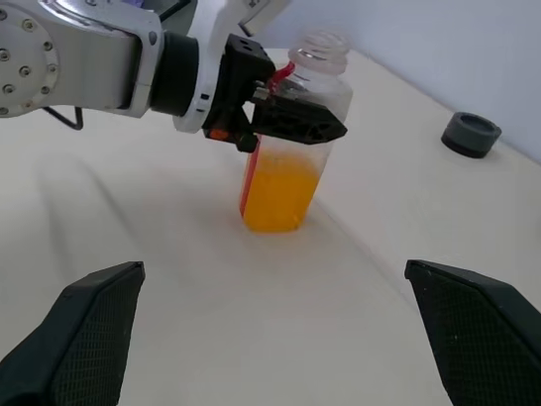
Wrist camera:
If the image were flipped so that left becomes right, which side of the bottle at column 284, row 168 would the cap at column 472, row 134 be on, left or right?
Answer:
left
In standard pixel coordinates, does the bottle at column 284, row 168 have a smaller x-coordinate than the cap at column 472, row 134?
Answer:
yes
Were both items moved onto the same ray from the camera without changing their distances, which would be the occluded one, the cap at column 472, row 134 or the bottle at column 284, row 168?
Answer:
the cap
